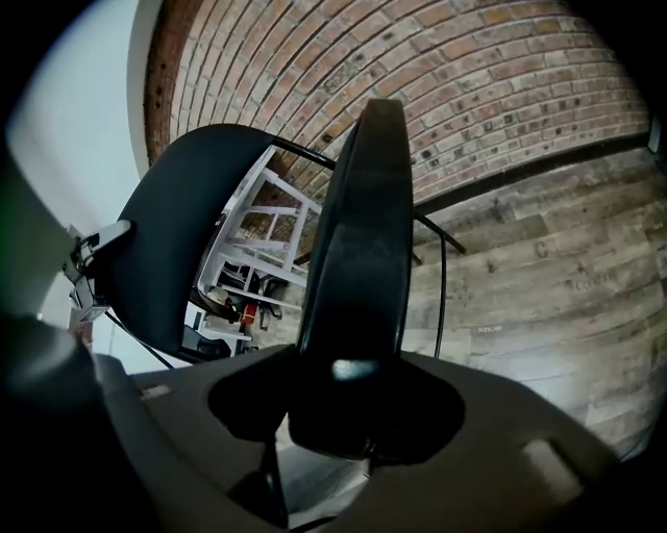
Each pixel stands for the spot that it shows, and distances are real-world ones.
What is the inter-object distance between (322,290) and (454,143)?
728mm

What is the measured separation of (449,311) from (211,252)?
0.814m

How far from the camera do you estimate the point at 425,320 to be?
1.942 feet

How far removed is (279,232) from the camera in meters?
1.120

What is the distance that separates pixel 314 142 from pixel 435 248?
2.267 ft

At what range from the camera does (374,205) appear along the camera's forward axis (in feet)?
0.294

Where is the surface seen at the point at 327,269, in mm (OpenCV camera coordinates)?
(-4, 1, 81)

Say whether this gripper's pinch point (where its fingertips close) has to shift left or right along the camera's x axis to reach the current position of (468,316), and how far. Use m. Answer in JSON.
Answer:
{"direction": "right", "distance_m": 0.498}

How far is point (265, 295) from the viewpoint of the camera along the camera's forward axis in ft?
5.768

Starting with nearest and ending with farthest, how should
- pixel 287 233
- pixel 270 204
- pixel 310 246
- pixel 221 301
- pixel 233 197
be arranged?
pixel 221 301, pixel 233 197, pixel 270 204, pixel 287 233, pixel 310 246

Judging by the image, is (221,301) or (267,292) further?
(267,292)

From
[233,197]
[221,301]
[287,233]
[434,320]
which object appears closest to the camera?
[221,301]

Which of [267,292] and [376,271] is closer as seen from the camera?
[376,271]

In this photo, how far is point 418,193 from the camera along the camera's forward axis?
66.7 cm

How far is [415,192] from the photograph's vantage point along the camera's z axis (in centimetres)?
66.3

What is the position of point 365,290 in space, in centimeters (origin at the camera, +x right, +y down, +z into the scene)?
(1.5, 1.2, 8.0)

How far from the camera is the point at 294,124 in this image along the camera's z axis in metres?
0.451

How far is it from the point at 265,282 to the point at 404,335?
1.895 metres

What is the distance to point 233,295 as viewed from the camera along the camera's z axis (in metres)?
1.246

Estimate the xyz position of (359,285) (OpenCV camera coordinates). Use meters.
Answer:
(0.012, 0.009, 0.080)

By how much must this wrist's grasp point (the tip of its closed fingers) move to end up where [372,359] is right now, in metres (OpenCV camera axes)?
(0.026, -0.005, -0.033)

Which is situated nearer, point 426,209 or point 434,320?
point 434,320

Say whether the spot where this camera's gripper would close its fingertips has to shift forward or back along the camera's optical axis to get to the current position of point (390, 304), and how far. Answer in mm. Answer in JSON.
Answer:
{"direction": "back", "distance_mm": 27}

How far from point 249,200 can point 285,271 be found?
1.317 ft

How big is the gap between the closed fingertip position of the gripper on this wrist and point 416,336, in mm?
644

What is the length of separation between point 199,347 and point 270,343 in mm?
795

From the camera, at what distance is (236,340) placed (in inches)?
82.98
